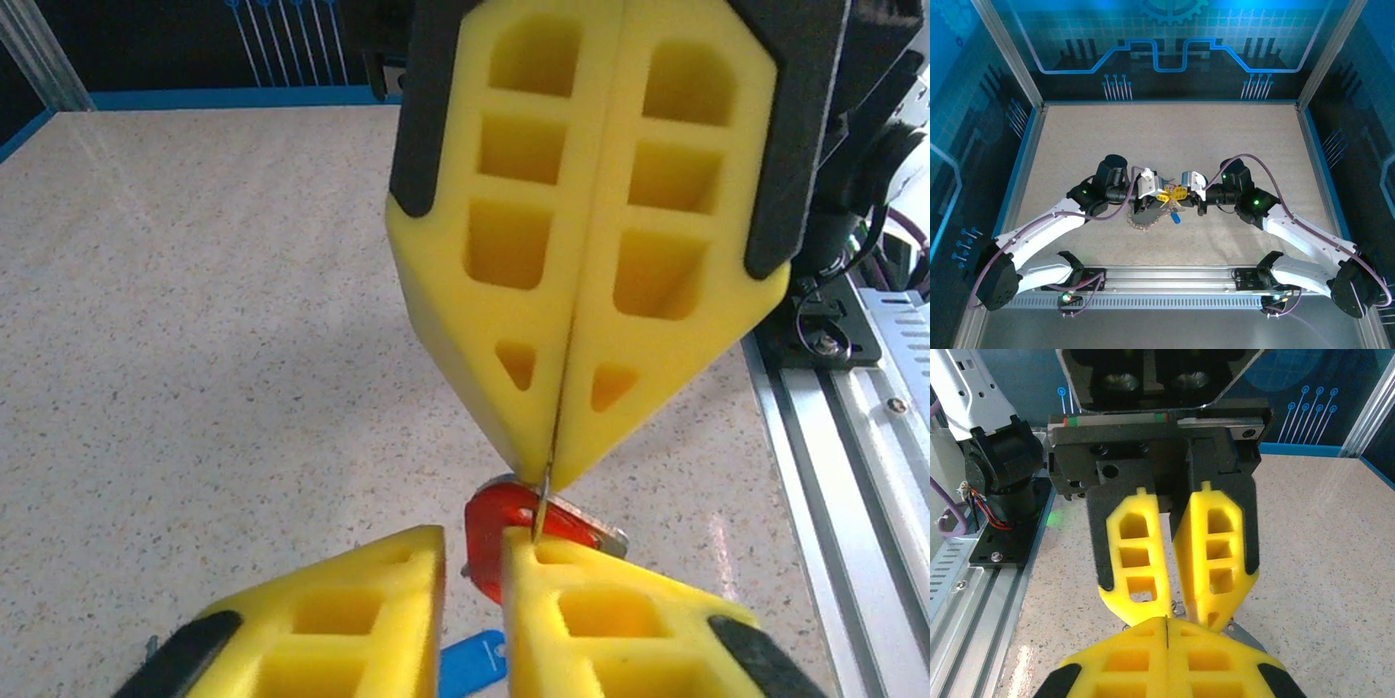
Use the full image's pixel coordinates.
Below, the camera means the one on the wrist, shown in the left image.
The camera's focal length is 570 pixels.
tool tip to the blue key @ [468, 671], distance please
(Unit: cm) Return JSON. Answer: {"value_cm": 20.1}
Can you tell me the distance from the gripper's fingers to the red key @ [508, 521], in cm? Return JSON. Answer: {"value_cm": 1.2}
